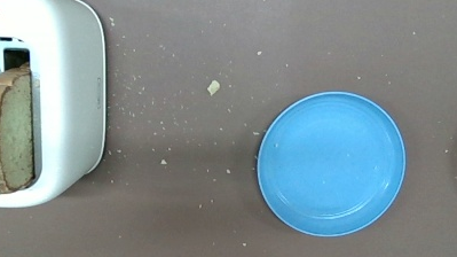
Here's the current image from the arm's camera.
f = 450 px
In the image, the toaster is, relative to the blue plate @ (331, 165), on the left.
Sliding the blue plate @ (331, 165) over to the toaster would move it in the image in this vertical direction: up.
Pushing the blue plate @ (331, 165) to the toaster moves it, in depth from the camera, closer
